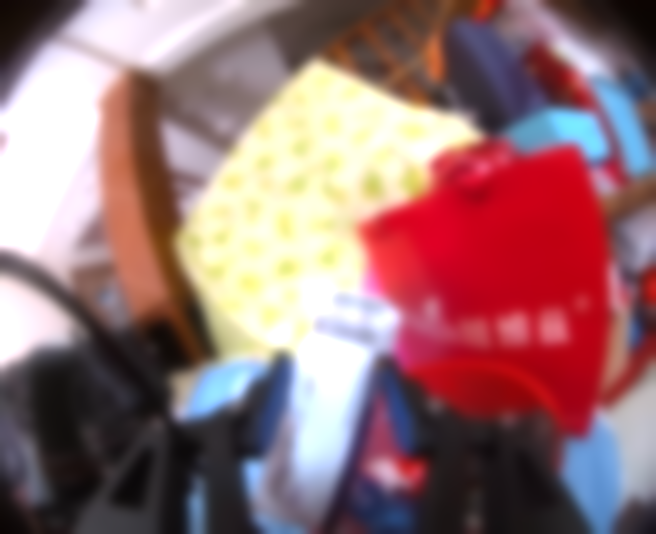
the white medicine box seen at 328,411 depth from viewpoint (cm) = 9.6
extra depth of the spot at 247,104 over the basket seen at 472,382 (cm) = 220.7
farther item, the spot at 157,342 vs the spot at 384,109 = spot at 157,342
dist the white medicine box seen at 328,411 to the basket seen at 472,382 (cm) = 22.1
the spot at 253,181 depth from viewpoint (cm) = 110.8
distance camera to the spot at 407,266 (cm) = 28.2
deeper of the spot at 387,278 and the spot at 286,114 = spot at 286,114
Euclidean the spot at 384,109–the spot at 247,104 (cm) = 278.2
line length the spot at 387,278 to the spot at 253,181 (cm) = 101.8
